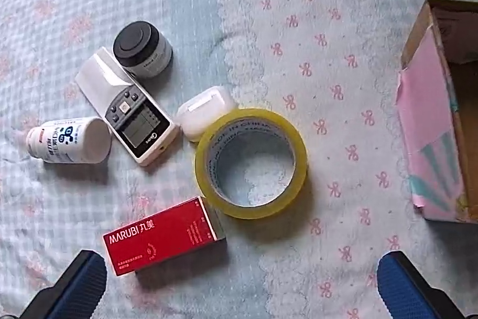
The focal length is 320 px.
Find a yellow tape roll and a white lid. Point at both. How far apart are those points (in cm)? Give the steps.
Yellow tape roll: pixel (240, 123), depth: about 28.0 cm
White lid: pixel (211, 104), depth: about 30.4 cm
Gap across the image: about 3.5 cm
Depth gap = 30.4 - 28.0 = 2.4 cm
Total distance = sqrt(gap across the image^2 + depth gap^2) = sqrt(3.5^2 + 2.4^2) = 4.2 cm
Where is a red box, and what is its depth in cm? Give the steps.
Pixel: (185, 226)
Edge pixels: (154, 214), (171, 257)
Size in the image = sqrt((171 - 154)^2 + (257 - 214)^2) = 46 px
Real size: about 4.1 cm
Depth = focal length * real size / size in the image = 320 * 4.1 / 46 = 28.5 cm
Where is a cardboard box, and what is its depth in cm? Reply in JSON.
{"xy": [467, 56], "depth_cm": 25.1}
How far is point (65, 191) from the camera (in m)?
0.34
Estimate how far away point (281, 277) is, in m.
0.28
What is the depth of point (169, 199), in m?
0.31
